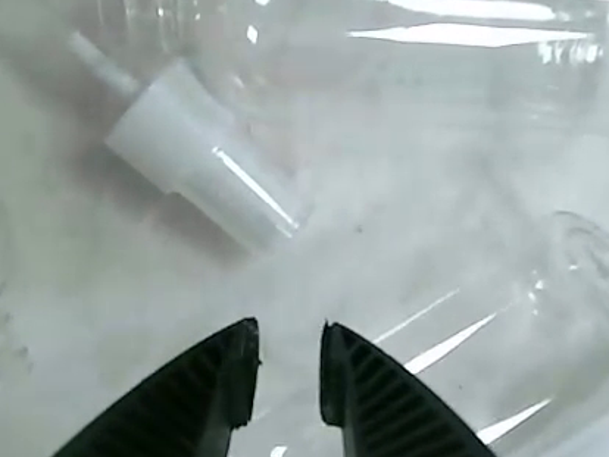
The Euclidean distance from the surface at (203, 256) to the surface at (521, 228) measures 78 mm.
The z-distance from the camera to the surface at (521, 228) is 163 mm.
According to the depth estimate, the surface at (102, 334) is 157 mm from the camera.
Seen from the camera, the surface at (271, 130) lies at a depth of 159 mm.
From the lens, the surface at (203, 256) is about 158 mm away.
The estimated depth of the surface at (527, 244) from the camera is 163 mm.
